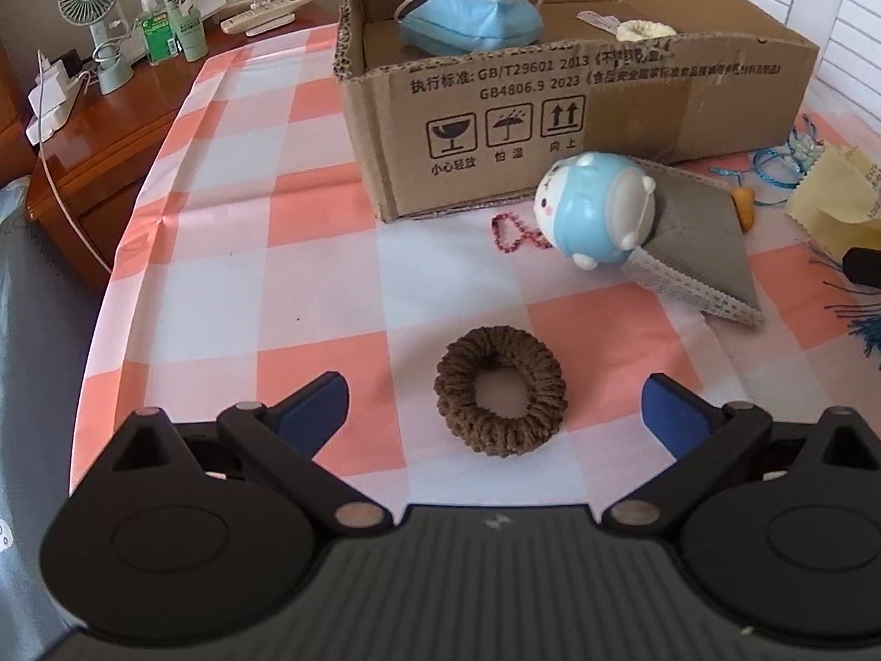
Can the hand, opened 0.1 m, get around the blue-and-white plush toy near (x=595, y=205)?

Yes

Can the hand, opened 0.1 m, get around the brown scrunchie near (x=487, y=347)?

Yes

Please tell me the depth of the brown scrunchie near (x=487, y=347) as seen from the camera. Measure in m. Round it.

Roughly 0.16 m

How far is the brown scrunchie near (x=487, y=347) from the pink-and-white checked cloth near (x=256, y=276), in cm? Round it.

Roughly 11 cm

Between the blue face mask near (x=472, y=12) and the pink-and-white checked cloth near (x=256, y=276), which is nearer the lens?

The pink-and-white checked cloth

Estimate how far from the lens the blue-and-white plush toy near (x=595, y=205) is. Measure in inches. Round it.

Roughly 7 in

